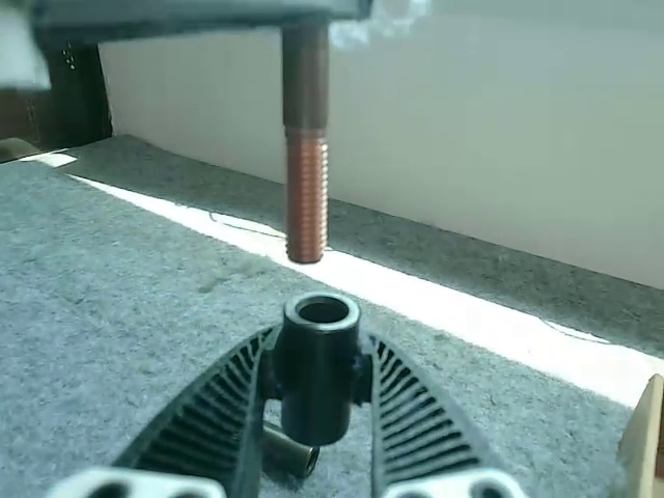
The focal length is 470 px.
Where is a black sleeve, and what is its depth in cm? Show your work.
Location: (317, 363)
Edge pixels: (314, 291), (320, 445)
Size in pixels = √((320 − 314)² + (445 − 291)²) = 154 px
Physical size ≈ 3.8 cm
Depth = focal length × physical size / size in pixels = 470 × 3.8 / 154 = 11.6 cm
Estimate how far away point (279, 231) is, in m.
0.487
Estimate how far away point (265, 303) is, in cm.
37.6
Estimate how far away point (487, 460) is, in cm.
8.0
